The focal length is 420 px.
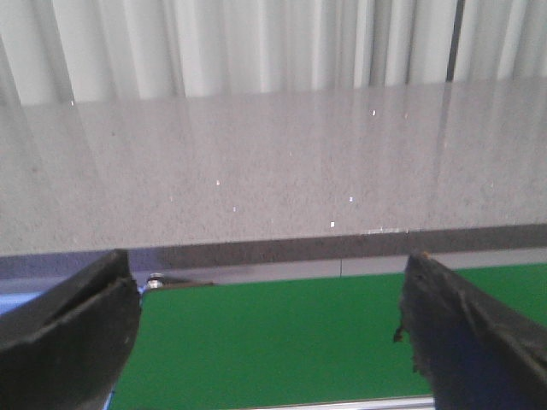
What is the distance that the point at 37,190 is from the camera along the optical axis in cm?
65.4

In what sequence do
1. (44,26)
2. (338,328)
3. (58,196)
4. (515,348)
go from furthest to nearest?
(44,26)
(58,196)
(338,328)
(515,348)

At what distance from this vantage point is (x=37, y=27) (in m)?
1.016

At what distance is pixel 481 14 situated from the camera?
1.058 m

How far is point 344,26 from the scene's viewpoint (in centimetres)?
105.6

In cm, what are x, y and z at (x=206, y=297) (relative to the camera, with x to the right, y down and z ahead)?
(-7.4, 12.2, 46.0)

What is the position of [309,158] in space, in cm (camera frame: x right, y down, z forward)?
(6.0, -4.7, 70.9)

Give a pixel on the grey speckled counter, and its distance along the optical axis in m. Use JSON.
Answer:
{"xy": [256, 162], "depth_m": 0.707}

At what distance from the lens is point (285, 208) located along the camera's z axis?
0.568 m

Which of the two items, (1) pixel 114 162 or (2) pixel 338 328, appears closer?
(2) pixel 338 328

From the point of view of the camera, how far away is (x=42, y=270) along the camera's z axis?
20.39 inches

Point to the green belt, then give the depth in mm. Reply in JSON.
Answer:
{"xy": [273, 338], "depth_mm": 407}

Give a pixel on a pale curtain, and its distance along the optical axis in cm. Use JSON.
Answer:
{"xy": [222, 42], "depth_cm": 105.6}

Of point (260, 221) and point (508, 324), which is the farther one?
point (260, 221)

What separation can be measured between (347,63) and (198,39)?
38.2 centimetres

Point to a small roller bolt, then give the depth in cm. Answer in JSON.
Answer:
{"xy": [155, 278], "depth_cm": 49.1}

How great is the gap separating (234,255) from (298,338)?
0.146 m

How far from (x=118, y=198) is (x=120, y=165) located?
124mm

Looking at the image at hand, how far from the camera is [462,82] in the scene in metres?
1.092

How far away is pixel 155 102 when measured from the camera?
1.065 metres

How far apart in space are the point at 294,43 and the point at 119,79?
45.6 cm
